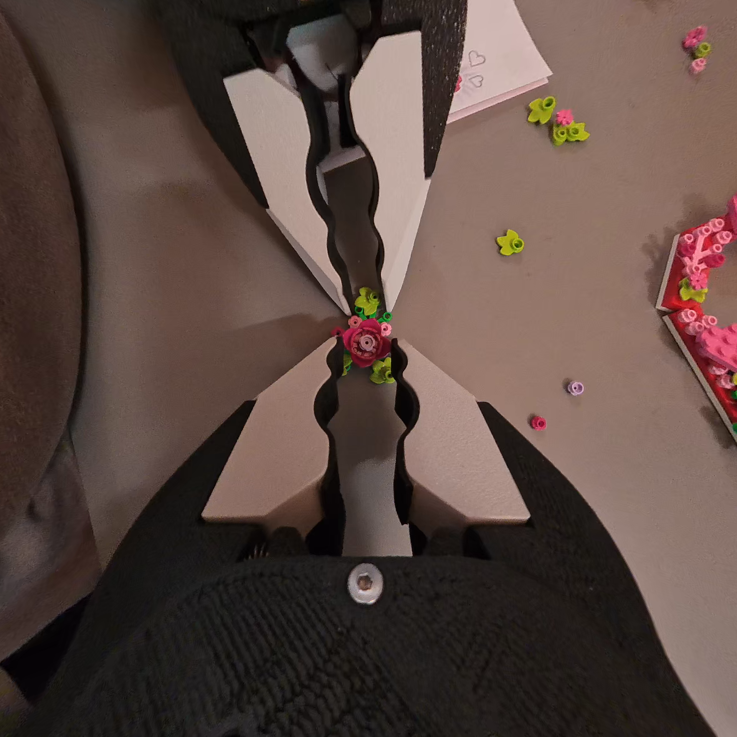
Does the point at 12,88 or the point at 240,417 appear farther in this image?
the point at 12,88

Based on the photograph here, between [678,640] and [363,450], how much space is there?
0.625ft

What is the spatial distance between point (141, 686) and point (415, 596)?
0.038 metres

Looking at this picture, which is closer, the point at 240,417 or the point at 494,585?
the point at 494,585

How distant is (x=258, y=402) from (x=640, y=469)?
203mm

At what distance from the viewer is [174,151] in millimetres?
180

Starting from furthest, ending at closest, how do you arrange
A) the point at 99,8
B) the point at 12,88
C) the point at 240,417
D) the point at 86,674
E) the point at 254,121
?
1. the point at 99,8
2. the point at 12,88
3. the point at 254,121
4. the point at 240,417
5. the point at 86,674

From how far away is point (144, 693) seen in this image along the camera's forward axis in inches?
1.57

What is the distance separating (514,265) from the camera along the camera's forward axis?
0.593ft

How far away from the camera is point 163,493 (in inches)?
2.70

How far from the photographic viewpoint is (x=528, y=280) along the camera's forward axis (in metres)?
0.180

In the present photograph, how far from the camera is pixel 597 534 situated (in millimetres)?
60

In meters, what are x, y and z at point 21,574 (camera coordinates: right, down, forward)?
(-0.177, 0.105, 0.157)

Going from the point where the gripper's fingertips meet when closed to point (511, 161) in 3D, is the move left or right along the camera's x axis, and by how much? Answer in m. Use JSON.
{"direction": "right", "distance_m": 0.088}

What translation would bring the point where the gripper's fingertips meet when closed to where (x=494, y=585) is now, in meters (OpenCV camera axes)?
(0.021, 0.048, -0.104)

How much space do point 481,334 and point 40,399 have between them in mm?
209

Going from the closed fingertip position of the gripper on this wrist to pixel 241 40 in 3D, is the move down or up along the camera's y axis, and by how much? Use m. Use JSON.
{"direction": "up", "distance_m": 0.090}

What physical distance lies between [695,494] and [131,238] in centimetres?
34.3

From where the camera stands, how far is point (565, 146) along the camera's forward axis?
191 mm

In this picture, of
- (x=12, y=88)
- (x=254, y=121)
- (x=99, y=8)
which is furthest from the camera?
(x=99, y=8)

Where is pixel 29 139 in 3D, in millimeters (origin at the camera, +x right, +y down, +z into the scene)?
(-155, -105, 142)

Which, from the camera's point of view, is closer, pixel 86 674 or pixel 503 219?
pixel 86 674

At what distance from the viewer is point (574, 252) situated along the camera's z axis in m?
0.183

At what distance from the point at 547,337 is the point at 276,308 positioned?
0.154 m

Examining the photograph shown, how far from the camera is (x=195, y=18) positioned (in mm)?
95

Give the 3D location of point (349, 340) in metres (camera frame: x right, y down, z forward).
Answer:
(-0.009, -0.013, 0.149)

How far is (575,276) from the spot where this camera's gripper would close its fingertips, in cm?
13.1
